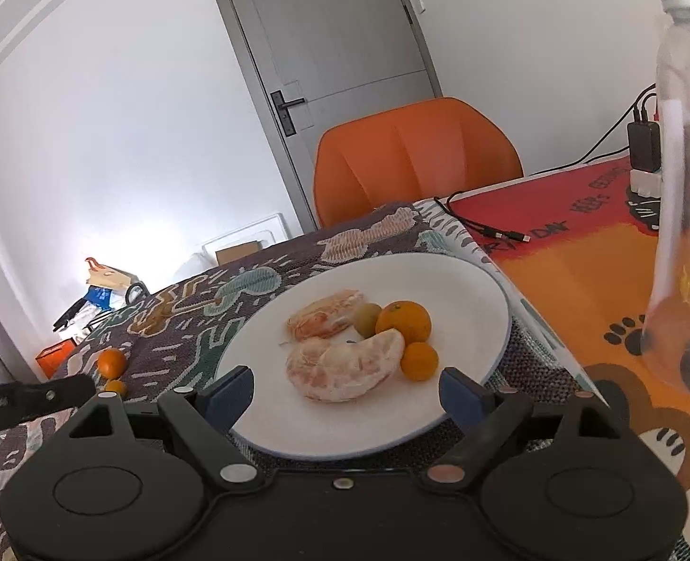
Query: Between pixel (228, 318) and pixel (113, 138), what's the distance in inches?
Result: about 69.1 inches
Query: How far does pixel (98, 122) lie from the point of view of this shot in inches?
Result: about 56.6 inches
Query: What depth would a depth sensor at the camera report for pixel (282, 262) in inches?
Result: about 19.0 inches
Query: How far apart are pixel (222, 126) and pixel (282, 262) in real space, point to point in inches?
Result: about 54.7 inches
